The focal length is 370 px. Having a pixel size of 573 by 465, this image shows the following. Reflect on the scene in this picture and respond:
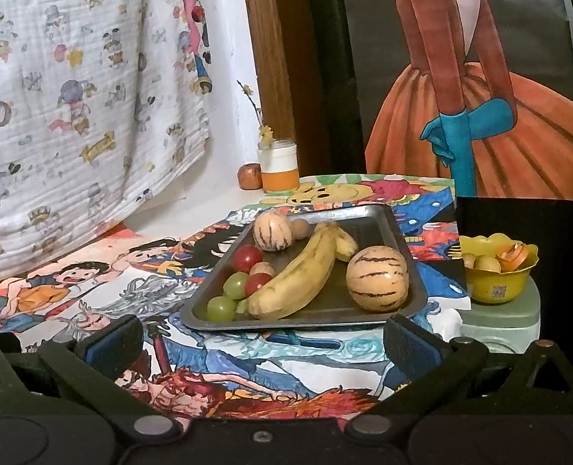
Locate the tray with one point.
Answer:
(379, 222)

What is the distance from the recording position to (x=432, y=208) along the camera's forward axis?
0.478 metres

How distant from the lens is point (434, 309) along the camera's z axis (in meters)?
0.271

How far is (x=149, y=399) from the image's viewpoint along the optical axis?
0.211 metres

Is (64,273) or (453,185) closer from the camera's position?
(64,273)

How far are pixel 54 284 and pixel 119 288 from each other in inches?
4.52

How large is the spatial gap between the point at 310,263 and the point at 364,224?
0.614 feet

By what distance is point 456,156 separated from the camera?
85.5 centimetres

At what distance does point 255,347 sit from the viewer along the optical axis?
268mm

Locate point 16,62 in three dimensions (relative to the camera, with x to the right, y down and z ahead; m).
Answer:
(-0.348, -0.222, 0.352)

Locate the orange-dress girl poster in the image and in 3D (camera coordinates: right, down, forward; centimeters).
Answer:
[458, 85], at (42.5, -35.6, 79.1)

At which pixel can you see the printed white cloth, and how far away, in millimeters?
(10, 85), 351 millimeters

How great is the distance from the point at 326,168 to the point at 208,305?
0.738 m

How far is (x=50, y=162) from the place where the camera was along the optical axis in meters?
0.423

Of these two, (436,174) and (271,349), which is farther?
(436,174)

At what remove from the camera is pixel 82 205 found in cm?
48.2

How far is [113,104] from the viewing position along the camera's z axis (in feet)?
1.663

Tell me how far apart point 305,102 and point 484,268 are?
55.2cm

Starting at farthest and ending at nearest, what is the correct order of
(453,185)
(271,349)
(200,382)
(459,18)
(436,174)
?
(436,174) → (459,18) → (453,185) → (271,349) → (200,382)

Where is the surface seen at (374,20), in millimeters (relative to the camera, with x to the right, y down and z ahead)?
(233, -539, 824)
